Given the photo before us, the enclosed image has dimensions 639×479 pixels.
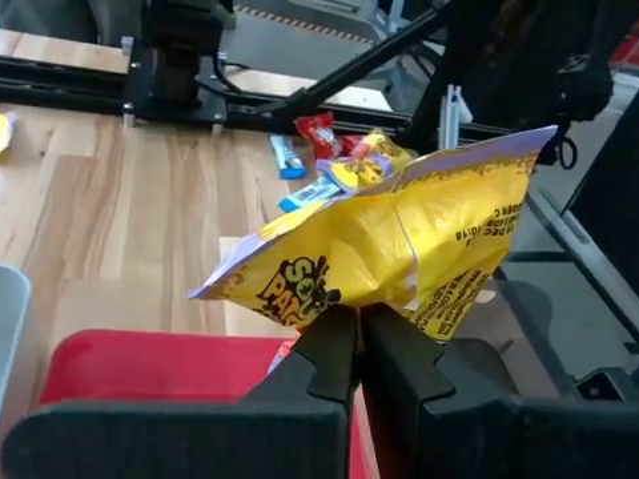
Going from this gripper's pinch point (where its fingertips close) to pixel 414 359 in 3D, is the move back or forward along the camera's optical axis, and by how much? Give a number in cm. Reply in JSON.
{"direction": "back", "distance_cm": 3.8}

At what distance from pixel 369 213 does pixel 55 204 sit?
1.354 ft

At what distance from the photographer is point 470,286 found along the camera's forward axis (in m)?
0.111

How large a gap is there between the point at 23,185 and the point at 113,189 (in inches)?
3.20

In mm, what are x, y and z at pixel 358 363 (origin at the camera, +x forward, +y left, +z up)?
(90, -8, -26)

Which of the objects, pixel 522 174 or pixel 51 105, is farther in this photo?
pixel 51 105

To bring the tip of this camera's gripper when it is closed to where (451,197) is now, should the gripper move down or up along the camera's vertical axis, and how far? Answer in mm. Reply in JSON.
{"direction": "up", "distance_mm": 30}

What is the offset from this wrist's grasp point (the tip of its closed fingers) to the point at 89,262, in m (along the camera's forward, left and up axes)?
(0.269, 0.213, -0.001)

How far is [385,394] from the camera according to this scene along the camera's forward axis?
7.8cm

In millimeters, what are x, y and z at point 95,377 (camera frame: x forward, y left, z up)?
(285, 150, -92)

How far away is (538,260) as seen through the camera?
2.038m

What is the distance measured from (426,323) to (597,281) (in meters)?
2.294

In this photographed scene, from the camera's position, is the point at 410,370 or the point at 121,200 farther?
the point at 121,200

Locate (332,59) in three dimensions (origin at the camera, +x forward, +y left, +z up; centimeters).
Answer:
(299.1, -8.8, 125.0)

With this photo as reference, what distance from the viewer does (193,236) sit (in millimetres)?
432

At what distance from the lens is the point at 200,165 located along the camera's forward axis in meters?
0.512

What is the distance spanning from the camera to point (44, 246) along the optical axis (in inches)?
14.85

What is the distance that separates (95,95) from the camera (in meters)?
0.531

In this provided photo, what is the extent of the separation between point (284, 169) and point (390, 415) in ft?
1.578

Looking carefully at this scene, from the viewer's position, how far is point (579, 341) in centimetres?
171.7

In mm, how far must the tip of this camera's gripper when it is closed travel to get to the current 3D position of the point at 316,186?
427

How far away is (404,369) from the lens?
6.9 cm

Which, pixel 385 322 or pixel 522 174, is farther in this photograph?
pixel 522 174

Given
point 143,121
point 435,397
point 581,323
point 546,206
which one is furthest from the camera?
point 546,206

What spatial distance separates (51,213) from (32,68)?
0.246 metres

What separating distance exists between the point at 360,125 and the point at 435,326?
56.6 cm

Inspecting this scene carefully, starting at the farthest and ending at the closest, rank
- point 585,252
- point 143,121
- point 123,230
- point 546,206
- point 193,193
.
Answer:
point 546,206
point 585,252
point 143,121
point 193,193
point 123,230
